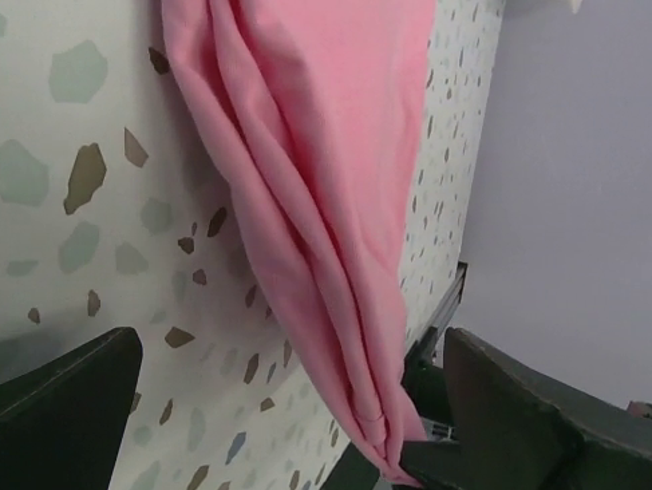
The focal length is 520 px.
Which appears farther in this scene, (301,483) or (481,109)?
(481,109)

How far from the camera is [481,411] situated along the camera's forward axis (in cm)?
11.5

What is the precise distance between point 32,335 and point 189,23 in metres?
0.10

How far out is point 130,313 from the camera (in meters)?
0.17

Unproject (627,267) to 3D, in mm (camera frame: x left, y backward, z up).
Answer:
(-441, -765, -32)

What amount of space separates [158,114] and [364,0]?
4.90 inches

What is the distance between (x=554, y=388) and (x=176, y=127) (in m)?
0.14

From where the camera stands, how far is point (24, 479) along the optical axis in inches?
3.43

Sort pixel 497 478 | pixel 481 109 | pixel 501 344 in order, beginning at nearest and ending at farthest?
pixel 497 478, pixel 481 109, pixel 501 344

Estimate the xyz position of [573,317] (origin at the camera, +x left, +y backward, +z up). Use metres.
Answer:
(-0.389, -0.819, -0.115)

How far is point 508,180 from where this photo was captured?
31.21 inches

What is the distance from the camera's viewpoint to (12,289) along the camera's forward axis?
131 mm

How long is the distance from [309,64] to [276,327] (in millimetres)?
151

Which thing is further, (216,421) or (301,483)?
(301,483)

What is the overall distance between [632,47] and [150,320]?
73.9 centimetres

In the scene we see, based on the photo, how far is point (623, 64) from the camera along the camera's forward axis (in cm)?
69.4

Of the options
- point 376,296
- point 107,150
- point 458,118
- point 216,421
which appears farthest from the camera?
point 458,118

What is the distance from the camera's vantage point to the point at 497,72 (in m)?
0.75

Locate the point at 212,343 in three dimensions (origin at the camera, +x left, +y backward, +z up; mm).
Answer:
(49, -224, -42)

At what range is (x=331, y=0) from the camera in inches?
8.19

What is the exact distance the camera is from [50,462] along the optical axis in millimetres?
95

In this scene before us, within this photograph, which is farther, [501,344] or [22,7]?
[501,344]
